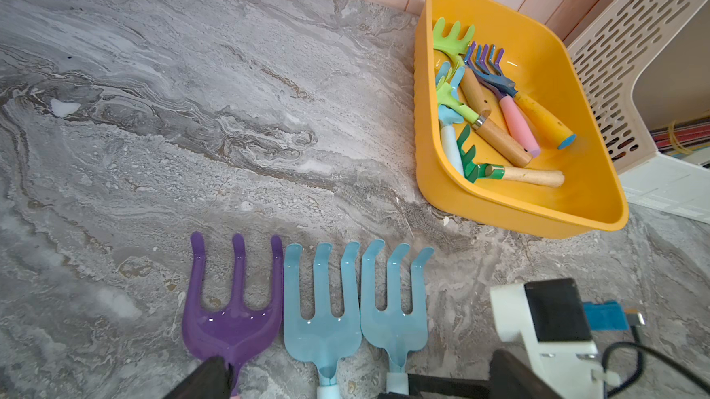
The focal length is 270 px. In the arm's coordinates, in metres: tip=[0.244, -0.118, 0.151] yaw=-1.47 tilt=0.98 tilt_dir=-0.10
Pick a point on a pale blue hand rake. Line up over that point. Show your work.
Pale blue hand rake: pixel (323, 338)
Spot straight below the gripper: (308, 363)
Gap right in the picture: about 0.011 m
Gap up in the picture: about 0.017 m
Picture right, in the arm's axes = (cos(yaw), sin(yaw)) = (cos(-1.47), sin(-1.47)) = (0.101, -0.995)
Picture up, in the arm's axes = (-sin(yaw), cos(yaw)) = (0.995, 0.101)
Move = gap right * picture right + gap up * picture up = 0.011 * (0.101, -0.995) + 0.017 * (0.995, 0.101) = (0.018, -0.009) m
Goal = tip + move = (0.244, -0.118) + (0.018, -0.009) = (0.262, -0.127) m
Distance to move = sqrt(0.018^2 + (-0.009)^2) = 0.02012 m
Lined up already (within 0.02 m)? 0.02012 >= 0.02, so no
